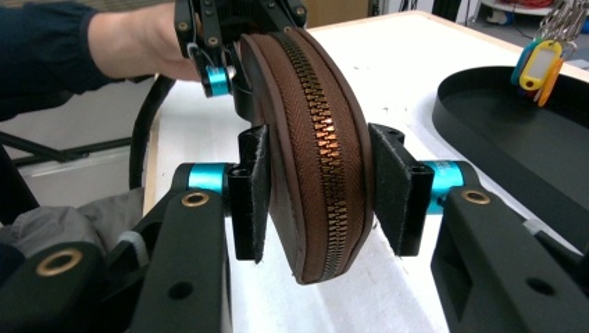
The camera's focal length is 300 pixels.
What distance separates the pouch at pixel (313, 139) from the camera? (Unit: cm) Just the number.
9.2
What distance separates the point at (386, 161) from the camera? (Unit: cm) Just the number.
8.8
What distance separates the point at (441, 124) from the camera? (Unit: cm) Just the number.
29.9
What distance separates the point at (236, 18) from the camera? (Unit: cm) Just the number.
20.7
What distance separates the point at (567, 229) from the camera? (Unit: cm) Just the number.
20.2
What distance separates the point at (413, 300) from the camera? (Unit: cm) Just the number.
18.4
